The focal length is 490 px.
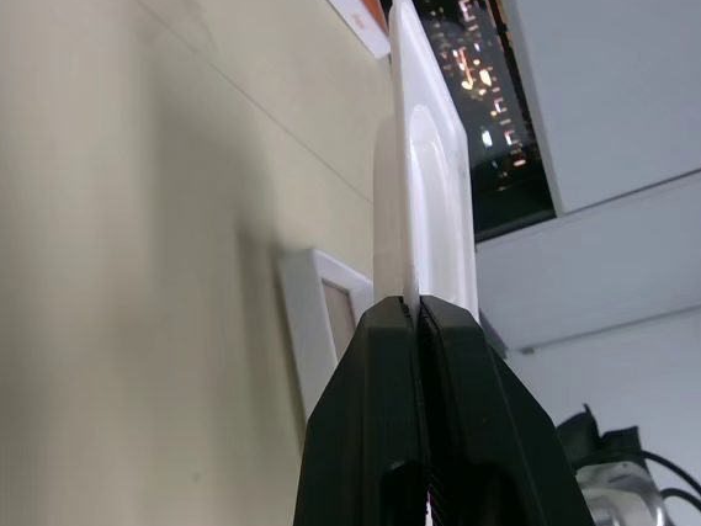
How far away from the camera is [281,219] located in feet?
0.933

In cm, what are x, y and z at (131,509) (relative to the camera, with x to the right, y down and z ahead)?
(-6.6, 7.4, 14.5)

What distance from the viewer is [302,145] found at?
0.347 metres

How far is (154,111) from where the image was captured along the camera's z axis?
0.218 metres

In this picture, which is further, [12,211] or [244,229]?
[244,229]

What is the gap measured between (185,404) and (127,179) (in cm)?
8.9

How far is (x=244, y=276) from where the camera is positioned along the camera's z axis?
0.770ft

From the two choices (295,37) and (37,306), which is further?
(295,37)

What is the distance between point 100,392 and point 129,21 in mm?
170

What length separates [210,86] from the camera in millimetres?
266

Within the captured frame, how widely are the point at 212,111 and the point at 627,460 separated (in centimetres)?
30.3

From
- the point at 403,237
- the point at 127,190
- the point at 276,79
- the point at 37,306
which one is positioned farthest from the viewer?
the point at 276,79

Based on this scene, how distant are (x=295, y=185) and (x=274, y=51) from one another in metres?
0.114

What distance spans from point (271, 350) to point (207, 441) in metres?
0.060

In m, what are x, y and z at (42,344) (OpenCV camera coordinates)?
(-0.088, 0.023, 0.139)

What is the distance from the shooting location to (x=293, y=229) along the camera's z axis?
0.965 feet

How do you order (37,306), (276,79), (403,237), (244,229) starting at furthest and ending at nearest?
1. (276,79)
2. (244,229)
3. (37,306)
4. (403,237)

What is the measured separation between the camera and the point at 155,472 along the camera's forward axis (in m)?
0.157

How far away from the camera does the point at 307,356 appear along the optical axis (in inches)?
9.79

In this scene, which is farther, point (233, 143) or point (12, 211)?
point (233, 143)

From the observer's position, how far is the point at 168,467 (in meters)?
0.161

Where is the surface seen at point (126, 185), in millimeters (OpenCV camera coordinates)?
(-86, -30, 188)

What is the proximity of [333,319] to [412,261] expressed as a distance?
0.628 feet
